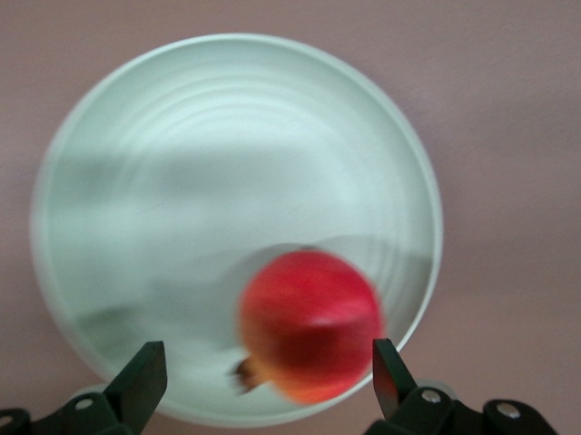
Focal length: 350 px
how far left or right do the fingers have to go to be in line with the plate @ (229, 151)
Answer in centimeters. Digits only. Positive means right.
-2.6

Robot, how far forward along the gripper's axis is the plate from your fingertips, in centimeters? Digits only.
5.4

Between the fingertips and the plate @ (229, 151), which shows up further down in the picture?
the fingertips

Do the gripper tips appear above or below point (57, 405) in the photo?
above

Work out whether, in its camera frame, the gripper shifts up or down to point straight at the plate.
up

